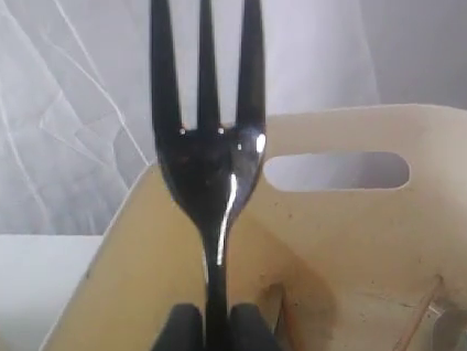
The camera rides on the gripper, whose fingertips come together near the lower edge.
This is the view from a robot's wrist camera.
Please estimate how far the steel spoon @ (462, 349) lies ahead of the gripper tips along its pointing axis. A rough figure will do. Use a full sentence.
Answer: To be level with the steel spoon @ (462, 349), the gripper must still advance 16 centimetres.
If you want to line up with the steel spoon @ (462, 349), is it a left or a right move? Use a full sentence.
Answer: To reach the steel spoon @ (462, 349), the hand has to go right.
